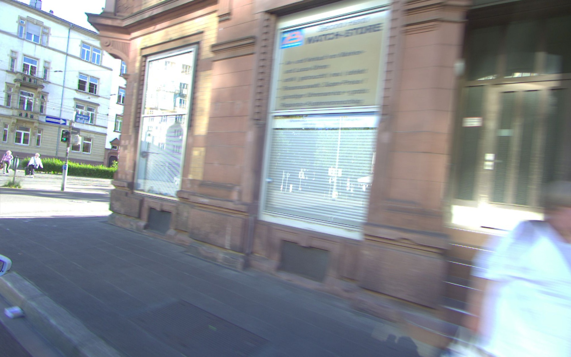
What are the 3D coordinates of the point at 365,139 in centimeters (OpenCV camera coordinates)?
(105, -61, 394)

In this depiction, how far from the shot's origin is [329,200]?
4160 millimetres

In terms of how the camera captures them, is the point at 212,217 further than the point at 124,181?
No

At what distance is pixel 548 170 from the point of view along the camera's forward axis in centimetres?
429

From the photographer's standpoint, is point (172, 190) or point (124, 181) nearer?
point (172, 190)

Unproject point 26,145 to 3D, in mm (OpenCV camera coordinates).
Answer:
(-34433, -5292, 38843)

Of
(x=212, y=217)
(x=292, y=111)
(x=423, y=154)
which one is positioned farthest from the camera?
(x=212, y=217)

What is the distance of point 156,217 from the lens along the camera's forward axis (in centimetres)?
637

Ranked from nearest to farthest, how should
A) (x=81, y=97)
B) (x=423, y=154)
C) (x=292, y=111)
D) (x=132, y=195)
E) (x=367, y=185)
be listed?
1. (x=423, y=154)
2. (x=367, y=185)
3. (x=292, y=111)
4. (x=132, y=195)
5. (x=81, y=97)

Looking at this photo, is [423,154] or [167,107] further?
[167,107]

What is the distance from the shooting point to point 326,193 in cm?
421

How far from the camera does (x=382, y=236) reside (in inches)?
131

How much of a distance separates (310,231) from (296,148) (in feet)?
4.00

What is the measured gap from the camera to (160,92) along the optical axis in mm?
6586

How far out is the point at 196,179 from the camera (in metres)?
5.64

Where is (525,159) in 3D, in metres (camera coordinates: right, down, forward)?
(3.59, -0.40, 4.42)

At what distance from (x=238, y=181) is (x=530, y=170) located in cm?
443

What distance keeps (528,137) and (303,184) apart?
11.3 feet

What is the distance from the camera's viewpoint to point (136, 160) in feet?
22.6

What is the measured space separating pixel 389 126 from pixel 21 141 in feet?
147

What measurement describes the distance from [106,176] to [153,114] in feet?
92.1

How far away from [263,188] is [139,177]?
12.8ft

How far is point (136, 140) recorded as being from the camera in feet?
22.6
